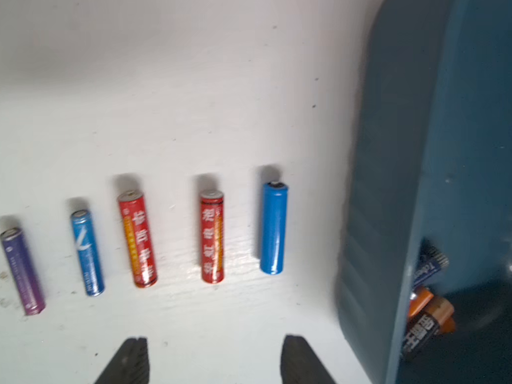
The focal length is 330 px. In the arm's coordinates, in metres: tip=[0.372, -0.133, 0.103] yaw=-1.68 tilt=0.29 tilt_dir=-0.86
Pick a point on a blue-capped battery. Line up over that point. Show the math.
Blue-capped battery: pixel (86, 246)
Going straight down, the gripper lands at: (186, 218)
Gap right in the picture ≈ -0.051 m
Gap up in the picture ≈ -0.006 m
Picture right, in the arm's axes = (cos(yaw), sin(yaw)) = (cos(-1.68), sin(-1.68)) = (-0.109, -0.994)
Picture up, in the arm's axes = (-sin(yaw), cos(yaw)) = (0.994, -0.109)
Move = gap right · picture right + gap up · picture up = -0.051 · (-0.109, -0.994) + (-0.006) · (0.994, -0.109) = (0.000, 0.051) m
New position = tip + move = (0.372, -0.133) + (0.000, 0.051) = (0.372, -0.082) m
Length of the move = √(0.000² + 0.051²) = 0.051 m
Lined up already (within 0.02 m)? 0.051 ≥ 0.02, so no
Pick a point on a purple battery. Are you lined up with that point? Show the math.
Purple battery: pixel (13, 237)
Going straight down, the gripper lands at: (186, 218)
Gap right in the picture ≈ -0.083 m
Gap up in the picture ≈ 0.001 m
Picture right, in the arm's axes = (cos(yaw), sin(yaw)) = (cos(-1.68), sin(-1.68)) = (-0.109, -0.994)
Picture up, in the arm's axes = (-sin(yaw), cos(yaw)) = (0.994, -0.109)
Move = gap right · picture right + gap up · picture up = -0.083 · (-0.109, -0.994) + 0.001 · (0.994, -0.109) = (0.010, 0.082) m
New position = tip + move = (0.372, -0.133) + (0.010, 0.082) = (0.382, -0.051) m
Length of the move = √(0.010² + 0.082²) = 0.083 m
Lined up (within 0.02 m)? 0.083 ≥ 0.02, so no
